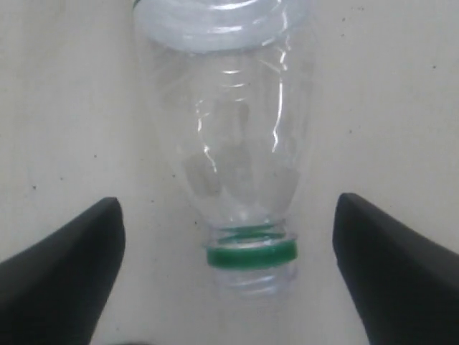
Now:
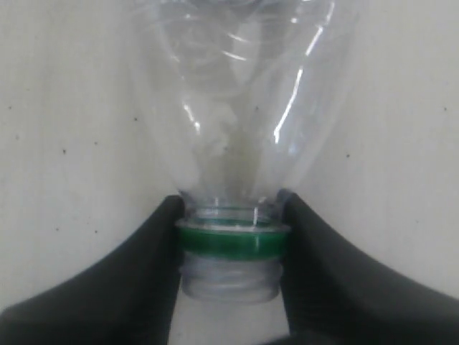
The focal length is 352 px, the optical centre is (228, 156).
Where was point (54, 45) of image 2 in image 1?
[22, 95]
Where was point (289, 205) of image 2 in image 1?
on the gripper
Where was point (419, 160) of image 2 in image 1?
[336, 174]
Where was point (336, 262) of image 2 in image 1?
on the gripper
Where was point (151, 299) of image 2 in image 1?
on the gripper
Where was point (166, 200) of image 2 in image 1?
moved
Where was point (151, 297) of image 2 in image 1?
on the gripper
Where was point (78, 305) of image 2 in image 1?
on the gripper
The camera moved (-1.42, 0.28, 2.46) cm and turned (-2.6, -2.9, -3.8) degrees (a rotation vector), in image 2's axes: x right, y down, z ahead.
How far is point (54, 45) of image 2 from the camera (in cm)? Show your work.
Same point in image 1: (22, 95)
Lens distortion: small
Corrected for the turn = (22, 95) rotated by (2.6, 2.9, 3.8) degrees = (48, 68)
Disparity in y = 68 - 45 = 23 px
Pixels from centre = 68 - 156 = -88 px
Depth = (focal length · move down - pixels from centre · move ahead) / disparity = (352 · 0.28 - (-88) · 2.46) / 23 = (98.56 - (-216.48)) / 23 = 315.04 / 23 = 13.7 cm
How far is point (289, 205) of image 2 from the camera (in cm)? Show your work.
Same point in image 1: it moves with the camera, so can't triangulate
Depth by eye ≈ 11.2 cm
